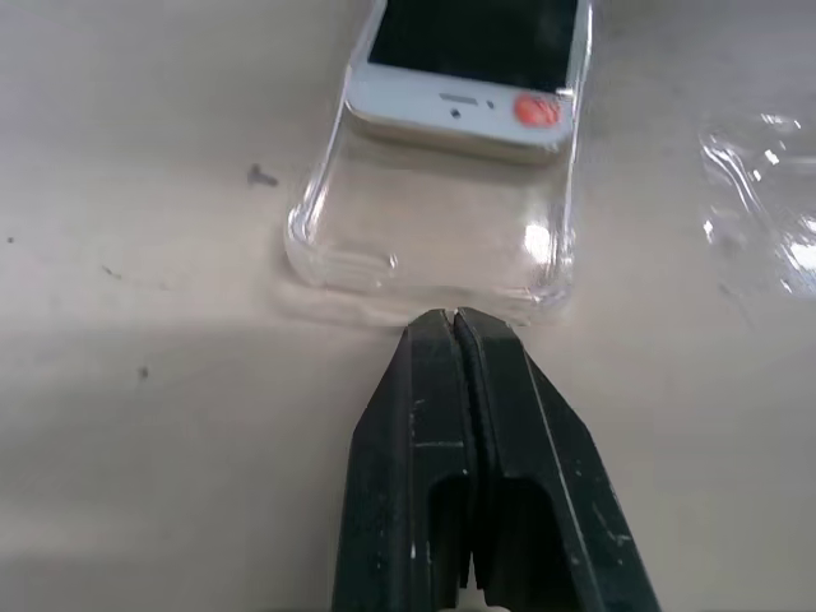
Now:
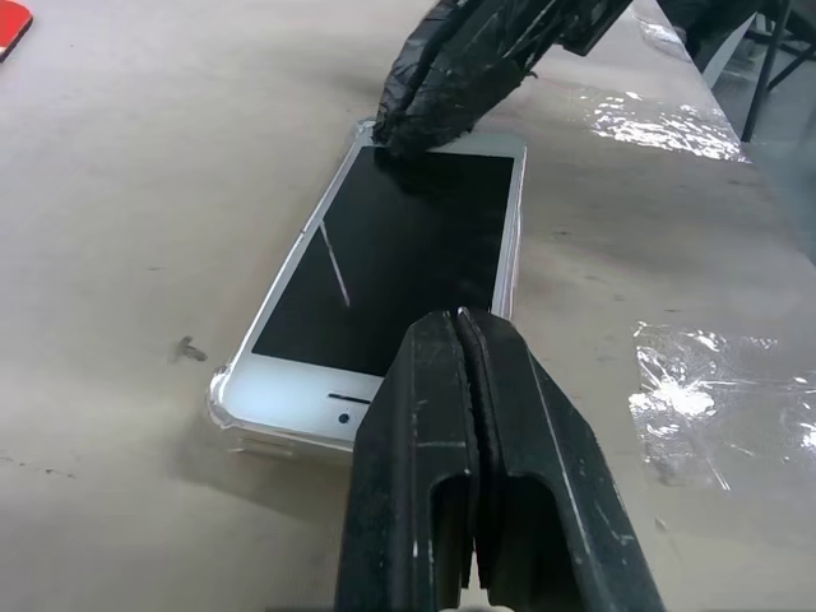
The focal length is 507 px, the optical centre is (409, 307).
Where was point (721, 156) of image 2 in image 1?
out of view
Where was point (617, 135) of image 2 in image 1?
out of view
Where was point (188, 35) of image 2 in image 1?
out of view
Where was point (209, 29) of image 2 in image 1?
out of view
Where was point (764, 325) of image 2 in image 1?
out of view
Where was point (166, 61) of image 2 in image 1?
out of view
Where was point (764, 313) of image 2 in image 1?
out of view
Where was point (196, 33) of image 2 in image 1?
out of view
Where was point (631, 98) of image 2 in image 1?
out of view
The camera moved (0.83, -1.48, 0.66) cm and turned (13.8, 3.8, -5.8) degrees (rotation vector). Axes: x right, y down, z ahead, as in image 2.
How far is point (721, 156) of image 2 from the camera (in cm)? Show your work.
Same point in image 1: out of view, so can't triangulate
Estimated depth ≈ 19.9 cm
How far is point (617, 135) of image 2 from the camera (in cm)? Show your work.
Same point in image 1: out of view, so can't triangulate
Estimated depth ≈ 20.0 cm
